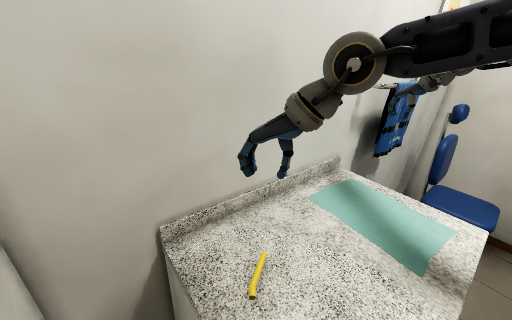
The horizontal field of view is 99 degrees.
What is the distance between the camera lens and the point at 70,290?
1.654ft

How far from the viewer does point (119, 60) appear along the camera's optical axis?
40.5cm

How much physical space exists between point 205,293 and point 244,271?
103 mm

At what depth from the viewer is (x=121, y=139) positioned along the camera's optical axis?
0.46 meters

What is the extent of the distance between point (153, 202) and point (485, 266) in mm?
2484

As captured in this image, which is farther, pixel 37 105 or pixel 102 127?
pixel 102 127

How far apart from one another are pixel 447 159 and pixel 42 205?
2.19 meters

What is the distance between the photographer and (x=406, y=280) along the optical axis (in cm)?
55.2

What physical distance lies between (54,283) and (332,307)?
1.987ft

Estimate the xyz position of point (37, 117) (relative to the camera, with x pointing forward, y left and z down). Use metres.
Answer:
(0.364, 0.361, -0.070)

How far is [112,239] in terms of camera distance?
1.714 ft

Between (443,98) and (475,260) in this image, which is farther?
(443,98)

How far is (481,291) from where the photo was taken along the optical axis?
153.3 centimetres

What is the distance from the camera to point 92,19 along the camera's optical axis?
36.2 centimetres

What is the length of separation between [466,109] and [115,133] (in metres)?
2.11

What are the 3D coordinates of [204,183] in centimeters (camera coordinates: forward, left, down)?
(63.4, 14.8, 6.8)

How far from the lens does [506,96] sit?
169.4 cm

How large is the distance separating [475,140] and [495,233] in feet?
2.74

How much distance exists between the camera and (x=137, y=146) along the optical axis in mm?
480

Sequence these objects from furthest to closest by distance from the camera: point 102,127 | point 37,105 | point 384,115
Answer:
point 384,115 > point 102,127 > point 37,105

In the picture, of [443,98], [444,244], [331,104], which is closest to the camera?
[331,104]

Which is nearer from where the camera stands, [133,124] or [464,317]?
[133,124]

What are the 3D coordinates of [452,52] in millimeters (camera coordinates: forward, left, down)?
(238, -213, -116)
